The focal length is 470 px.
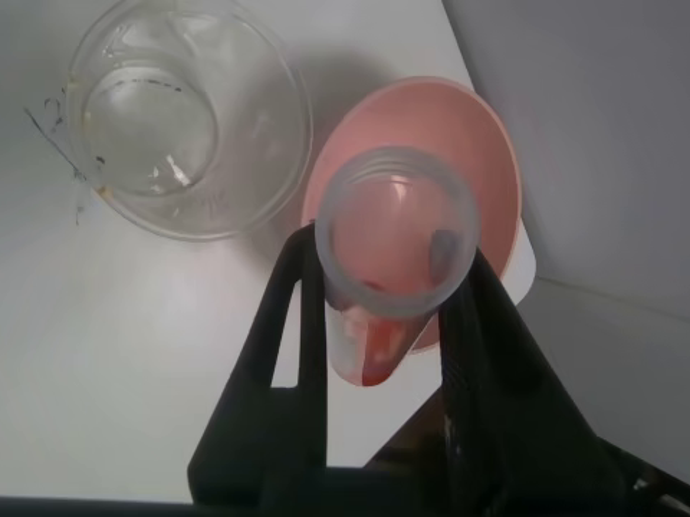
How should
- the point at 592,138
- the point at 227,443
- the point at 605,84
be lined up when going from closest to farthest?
the point at 227,443 < the point at 605,84 < the point at 592,138

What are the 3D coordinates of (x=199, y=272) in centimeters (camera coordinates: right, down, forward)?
(-8.4, 0.8, 26.8)

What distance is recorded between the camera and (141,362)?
0.857ft

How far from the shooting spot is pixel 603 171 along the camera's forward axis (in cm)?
31.6

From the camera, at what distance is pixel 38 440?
241 mm

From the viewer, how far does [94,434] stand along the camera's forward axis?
0.838ft

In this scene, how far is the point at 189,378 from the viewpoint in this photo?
0.278 m

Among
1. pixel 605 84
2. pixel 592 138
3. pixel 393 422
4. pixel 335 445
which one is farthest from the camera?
pixel 393 422

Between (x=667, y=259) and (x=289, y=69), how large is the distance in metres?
0.286

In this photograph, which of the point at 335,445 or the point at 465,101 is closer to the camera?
the point at 465,101

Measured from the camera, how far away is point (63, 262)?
0.231 meters

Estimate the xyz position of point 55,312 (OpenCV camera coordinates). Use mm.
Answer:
(-147, 27, 234)

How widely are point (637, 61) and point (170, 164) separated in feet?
0.839

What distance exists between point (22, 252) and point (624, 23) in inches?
12.73

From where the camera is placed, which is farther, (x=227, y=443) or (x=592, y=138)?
(x=592, y=138)

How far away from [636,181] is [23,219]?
13.88 inches

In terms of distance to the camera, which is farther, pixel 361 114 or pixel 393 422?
pixel 393 422

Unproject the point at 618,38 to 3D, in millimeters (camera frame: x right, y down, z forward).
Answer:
(146, -118, 249)

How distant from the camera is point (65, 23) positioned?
213mm

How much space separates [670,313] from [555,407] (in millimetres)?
360

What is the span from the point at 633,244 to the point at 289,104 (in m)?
0.264

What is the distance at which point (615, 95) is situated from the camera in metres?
0.273

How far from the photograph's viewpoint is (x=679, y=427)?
46.7 centimetres
